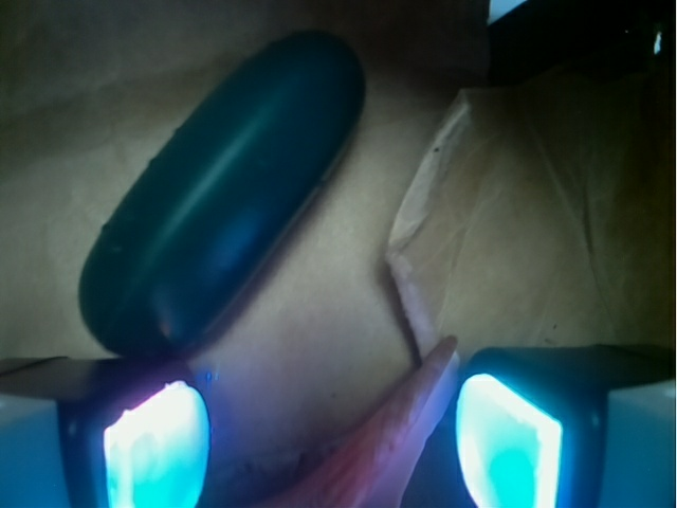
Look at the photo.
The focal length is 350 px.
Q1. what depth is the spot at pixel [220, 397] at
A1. About 0.068m.

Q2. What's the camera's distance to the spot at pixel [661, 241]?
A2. About 0.076m.

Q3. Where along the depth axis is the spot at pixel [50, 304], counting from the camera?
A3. About 0.066m.

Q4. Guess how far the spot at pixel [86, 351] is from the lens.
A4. About 0.066m.

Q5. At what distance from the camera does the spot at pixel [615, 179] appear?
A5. About 0.076m.

